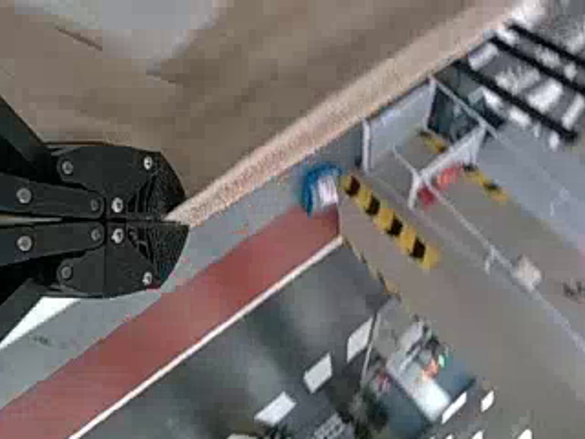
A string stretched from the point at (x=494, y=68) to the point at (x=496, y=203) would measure 1.1 metres.
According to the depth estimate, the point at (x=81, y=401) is 2.5 metres from the camera.
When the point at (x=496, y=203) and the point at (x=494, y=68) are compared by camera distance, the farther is the point at (x=494, y=68).
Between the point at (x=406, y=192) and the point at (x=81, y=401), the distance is 2.3 metres.
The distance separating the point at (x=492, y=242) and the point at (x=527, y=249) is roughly 0.2 metres.
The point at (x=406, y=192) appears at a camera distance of 2.3 metres.
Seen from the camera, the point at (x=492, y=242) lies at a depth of 2.2 metres.
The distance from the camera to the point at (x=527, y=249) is 2.1 metres.
